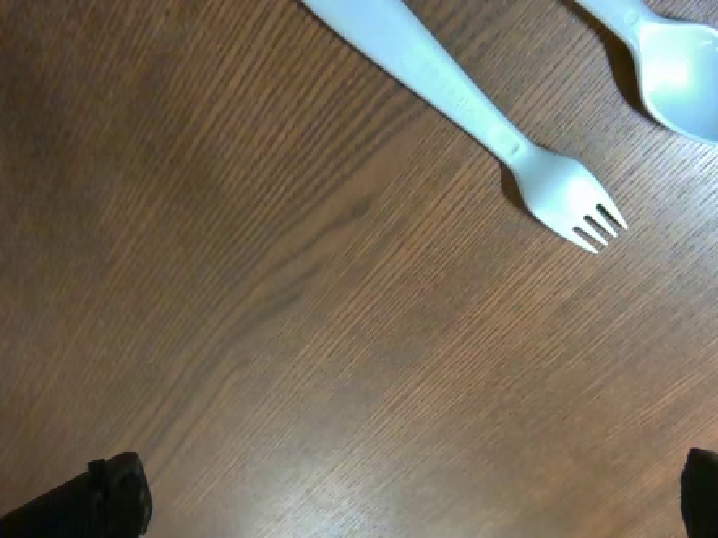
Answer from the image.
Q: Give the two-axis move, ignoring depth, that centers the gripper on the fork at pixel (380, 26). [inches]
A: left by 0.3 and up by 3.1
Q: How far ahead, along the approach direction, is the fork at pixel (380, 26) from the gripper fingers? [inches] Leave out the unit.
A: 5.0
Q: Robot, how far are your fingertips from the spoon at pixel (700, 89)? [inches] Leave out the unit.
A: 7.0
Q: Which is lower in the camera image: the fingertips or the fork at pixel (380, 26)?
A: the fingertips
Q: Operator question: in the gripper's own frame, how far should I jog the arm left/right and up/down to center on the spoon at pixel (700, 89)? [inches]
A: right by 4.2 and up by 2.3
